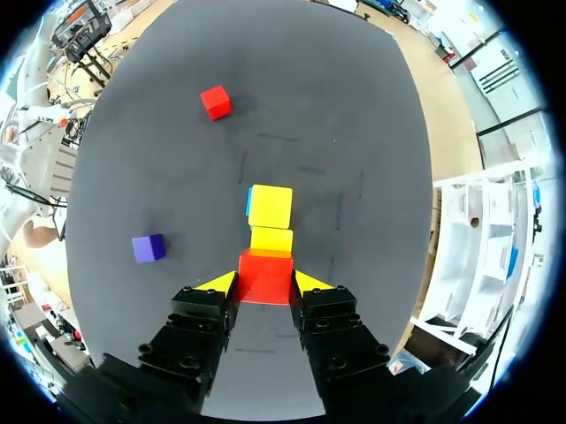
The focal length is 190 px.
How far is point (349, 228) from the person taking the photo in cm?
23.3

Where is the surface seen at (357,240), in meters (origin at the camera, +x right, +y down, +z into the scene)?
(0.118, 0.047, 0.233)

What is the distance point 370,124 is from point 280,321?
1.050 ft

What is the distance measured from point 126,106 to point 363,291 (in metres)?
0.483

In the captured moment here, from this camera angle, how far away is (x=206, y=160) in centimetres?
22.0

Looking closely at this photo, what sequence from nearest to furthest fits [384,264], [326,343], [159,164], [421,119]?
[326,343], [159,164], [384,264], [421,119]

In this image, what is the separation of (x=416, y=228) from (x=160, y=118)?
441 millimetres

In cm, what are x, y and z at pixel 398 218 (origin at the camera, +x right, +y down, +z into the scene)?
(19.7, 2.0, 24.1)

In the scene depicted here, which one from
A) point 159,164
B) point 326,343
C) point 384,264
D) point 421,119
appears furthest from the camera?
point 421,119

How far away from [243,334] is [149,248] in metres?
0.166

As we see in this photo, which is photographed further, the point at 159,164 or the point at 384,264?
the point at 384,264

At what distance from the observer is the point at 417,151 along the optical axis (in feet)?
0.834

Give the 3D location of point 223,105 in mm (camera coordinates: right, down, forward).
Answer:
(-59, -125, 203)

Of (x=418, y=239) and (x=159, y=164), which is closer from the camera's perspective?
(x=159, y=164)

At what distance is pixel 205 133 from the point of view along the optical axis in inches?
8.75

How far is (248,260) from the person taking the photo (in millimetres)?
100

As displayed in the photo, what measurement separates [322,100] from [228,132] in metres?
0.147

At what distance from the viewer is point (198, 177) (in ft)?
0.715

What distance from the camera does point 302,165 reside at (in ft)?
0.760

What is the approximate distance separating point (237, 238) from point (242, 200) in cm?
4.6

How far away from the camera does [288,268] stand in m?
0.100

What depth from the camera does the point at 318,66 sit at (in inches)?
9.67
